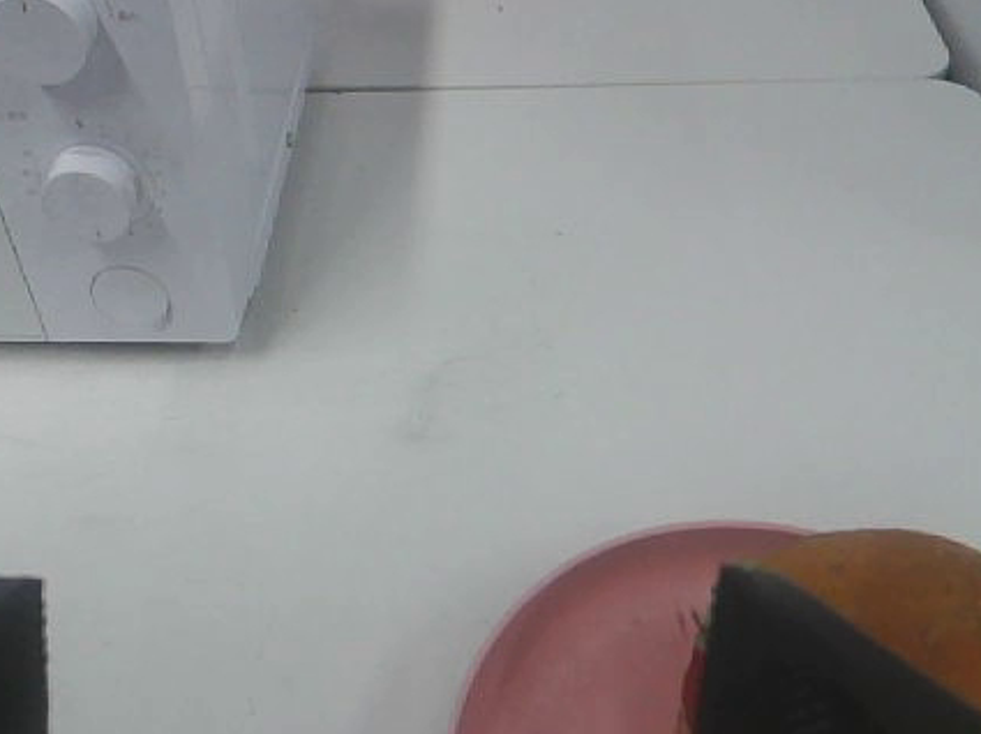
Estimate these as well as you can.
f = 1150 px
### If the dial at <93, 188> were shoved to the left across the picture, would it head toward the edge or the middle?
The edge.

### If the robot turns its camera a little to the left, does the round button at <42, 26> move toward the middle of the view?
Yes.

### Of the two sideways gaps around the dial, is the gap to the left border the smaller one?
Yes.

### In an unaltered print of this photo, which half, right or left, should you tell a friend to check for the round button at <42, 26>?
Left.

